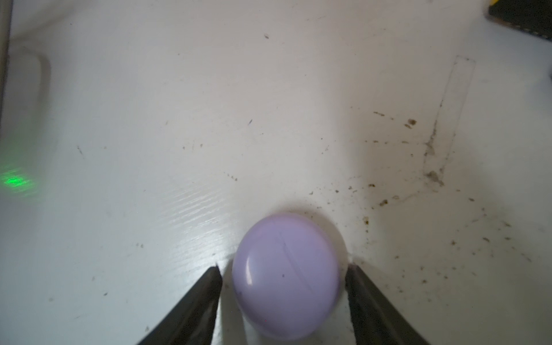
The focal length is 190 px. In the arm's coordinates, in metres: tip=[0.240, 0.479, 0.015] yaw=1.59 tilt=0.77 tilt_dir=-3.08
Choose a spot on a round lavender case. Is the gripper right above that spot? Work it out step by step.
Round lavender case: at (284, 266)
Spot straight below the gripper: (280, 277)
Gap right in the picture ~ 0.002 m
Gap up in the picture ~ 0.007 m
Picture right, in the arm's axes = (cos(yaw), sin(yaw)) = (cos(1.59), sin(1.59)) = (-0.019, 1.000)
Picture up, in the arm's axes = (-sin(yaw), cos(yaw)) = (-1.000, -0.019)
Move = gap right * picture right + gap up * picture up = 0.002 * (-0.019, 1.000) + 0.007 * (-1.000, -0.019) = (-0.007, 0.002) m
New position = tip + move = (0.240, 0.479) + (-0.007, 0.002) = (0.233, 0.481) m
Distance to move = sqrt((-0.007)**2 + 0.002**2) = 0.007 m
Lined up (within 0.02 m)? 0.007 < 0.02, so yes
